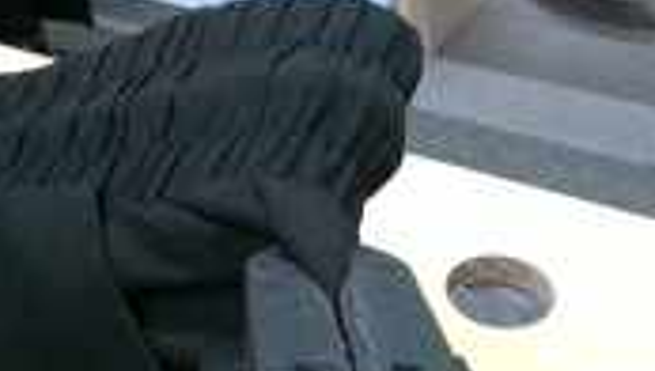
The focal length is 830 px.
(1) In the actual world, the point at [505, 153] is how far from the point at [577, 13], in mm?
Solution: ~565 mm
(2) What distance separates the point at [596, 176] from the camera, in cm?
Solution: ~142.5 cm
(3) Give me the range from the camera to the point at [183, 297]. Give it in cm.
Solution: ~14.0 cm
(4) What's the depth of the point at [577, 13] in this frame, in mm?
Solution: ~1891 mm
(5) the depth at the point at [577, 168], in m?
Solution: ~1.445 m
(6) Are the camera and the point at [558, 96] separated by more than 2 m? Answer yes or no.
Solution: no
